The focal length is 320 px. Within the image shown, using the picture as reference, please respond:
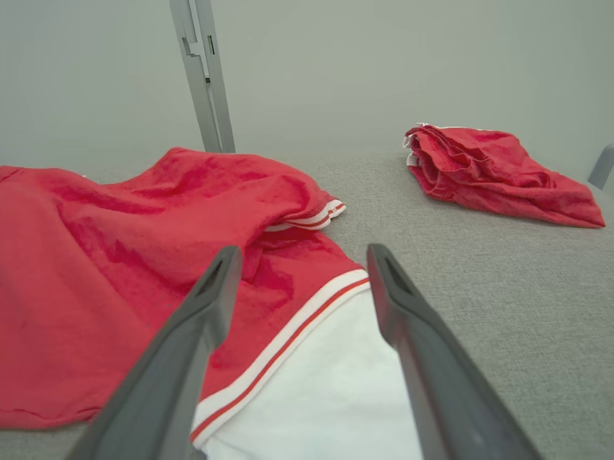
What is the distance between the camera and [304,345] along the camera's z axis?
0.636ft

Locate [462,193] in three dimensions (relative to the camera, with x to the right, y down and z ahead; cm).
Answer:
(15.0, -3.6, 31.3)

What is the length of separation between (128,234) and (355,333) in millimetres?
192

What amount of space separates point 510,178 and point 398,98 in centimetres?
48.6

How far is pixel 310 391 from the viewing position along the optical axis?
0.178 m

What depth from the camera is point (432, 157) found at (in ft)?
1.073

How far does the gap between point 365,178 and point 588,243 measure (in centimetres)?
21.8

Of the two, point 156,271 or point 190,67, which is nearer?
point 156,271

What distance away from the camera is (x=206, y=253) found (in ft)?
0.709

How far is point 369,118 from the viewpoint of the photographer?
2.445ft

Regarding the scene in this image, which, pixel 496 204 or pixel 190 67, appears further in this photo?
pixel 190 67

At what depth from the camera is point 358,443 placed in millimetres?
161

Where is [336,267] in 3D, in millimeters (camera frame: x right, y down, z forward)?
(21, 28, 236)

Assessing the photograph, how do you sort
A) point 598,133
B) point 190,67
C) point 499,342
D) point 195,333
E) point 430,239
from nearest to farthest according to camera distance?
point 195,333, point 499,342, point 430,239, point 190,67, point 598,133

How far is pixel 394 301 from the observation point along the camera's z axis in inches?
3.38

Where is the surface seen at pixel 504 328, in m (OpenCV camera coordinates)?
(0.132, 0.067, 0.217)

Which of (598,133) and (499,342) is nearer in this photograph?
(499,342)

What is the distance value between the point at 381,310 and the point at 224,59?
2.374 feet

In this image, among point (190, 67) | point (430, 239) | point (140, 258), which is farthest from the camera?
point (190, 67)

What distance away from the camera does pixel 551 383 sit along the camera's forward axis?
0.622 feet

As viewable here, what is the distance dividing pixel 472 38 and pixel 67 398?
0.838m

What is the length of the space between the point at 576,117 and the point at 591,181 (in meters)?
0.207

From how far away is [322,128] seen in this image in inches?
29.86
